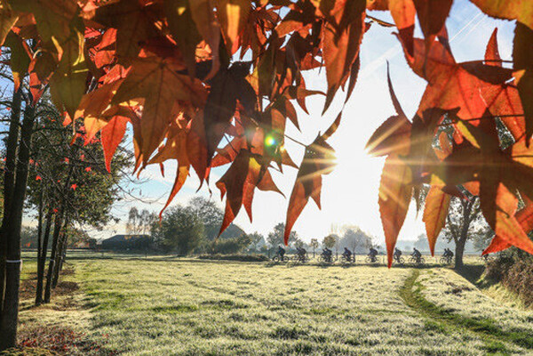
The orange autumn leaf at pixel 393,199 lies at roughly 0.322 m from the camera.
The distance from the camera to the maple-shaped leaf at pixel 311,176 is 0.328 m.
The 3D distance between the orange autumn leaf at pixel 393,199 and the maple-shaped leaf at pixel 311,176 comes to 0.072 m.
